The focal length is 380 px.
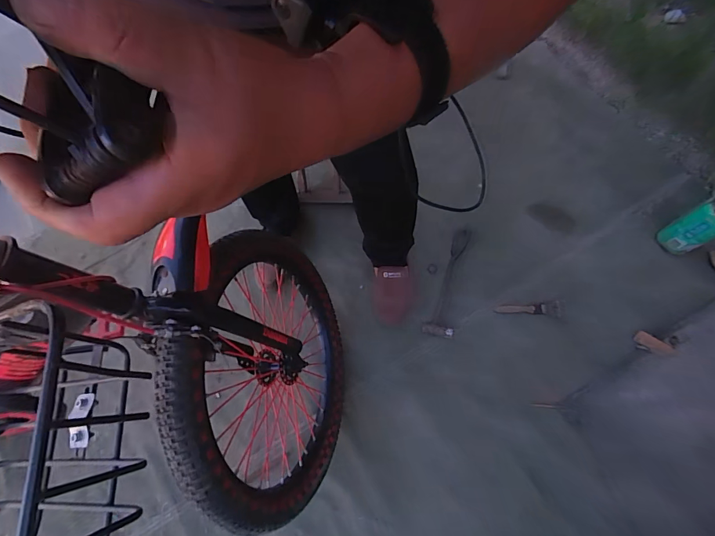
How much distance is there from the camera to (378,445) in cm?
82.4

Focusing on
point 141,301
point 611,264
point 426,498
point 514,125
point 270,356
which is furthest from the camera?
point 514,125

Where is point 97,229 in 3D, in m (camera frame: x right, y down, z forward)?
(-0.106, -0.016, 0.155)

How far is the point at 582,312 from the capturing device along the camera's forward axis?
0.89 meters

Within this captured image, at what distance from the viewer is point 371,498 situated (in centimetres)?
78.5

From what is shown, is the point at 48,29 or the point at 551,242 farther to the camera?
the point at 551,242

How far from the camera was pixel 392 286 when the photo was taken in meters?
0.94

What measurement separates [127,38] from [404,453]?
2.788 feet

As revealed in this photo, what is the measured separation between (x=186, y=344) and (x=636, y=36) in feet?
4.97

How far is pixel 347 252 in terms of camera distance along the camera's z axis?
1.00m

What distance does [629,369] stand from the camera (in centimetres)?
78.5

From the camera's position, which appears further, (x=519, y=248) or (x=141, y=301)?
(x=519, y=248)

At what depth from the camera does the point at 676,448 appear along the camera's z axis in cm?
71.9

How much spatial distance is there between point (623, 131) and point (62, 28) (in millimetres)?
1359

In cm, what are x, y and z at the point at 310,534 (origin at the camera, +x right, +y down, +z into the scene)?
(-9.7, 54.6, 77.9)

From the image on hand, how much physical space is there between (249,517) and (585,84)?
1425 mm

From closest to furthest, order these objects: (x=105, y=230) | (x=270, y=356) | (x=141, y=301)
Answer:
1. (x=105, y=230)
2. (x=141, y=301)
3. (x=270, y=356)

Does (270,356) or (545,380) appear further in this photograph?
(545,380)

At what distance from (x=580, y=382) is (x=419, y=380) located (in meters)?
0.33

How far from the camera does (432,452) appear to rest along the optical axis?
0.81 meters

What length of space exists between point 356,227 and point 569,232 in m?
0.56

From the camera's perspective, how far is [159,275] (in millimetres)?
509

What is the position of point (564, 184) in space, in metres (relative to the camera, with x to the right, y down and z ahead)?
(0.613, -0.248, 1.123)
